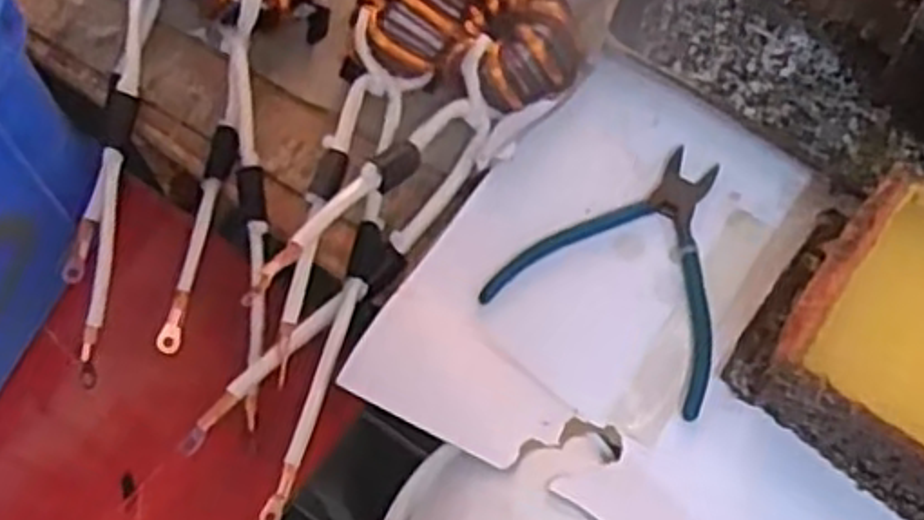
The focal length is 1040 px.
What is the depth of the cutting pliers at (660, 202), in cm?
55.9
